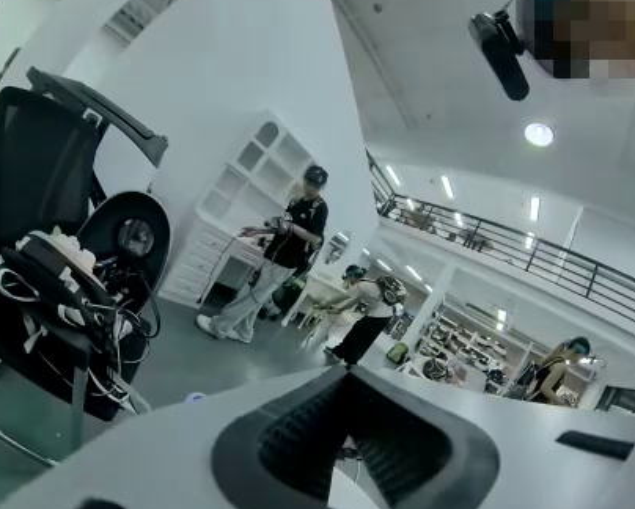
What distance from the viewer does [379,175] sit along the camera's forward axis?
5.967 meters

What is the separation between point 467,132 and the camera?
14.707 ft

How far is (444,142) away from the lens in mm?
5101

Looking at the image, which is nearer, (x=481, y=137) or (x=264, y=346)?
(x=264, y=346)

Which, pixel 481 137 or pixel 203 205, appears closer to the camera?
pixel 203 205

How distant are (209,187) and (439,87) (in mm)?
5212

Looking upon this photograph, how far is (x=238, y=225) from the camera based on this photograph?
2.403m

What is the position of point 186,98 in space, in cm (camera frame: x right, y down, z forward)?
(-116.9, -134.3, 171.9)

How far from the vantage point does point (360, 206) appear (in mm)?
3481

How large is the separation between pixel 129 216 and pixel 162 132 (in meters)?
1.498

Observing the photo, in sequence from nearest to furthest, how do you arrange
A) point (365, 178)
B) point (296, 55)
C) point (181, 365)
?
point (181, 365), point (296, 55), point (365, 178)

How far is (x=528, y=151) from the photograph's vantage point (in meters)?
3.621

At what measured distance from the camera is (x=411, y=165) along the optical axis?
6074 mm

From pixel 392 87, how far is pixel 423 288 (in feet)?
16.713

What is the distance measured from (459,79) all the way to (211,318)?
5.910 m

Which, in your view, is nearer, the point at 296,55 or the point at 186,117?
the point at 186,117

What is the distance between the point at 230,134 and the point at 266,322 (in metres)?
2.069

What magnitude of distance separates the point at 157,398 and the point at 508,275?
4.869 meters

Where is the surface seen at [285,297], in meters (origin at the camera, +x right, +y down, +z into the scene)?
(-0.398, 0.530, 2.882)

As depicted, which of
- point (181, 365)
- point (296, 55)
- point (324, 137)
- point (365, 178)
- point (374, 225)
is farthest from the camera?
point (374, 225)

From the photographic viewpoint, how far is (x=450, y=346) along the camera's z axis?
4.091 meters

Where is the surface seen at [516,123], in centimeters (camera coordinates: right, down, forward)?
(399.7, -271.4, 346.2)

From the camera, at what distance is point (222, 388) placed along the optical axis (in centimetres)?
134.2
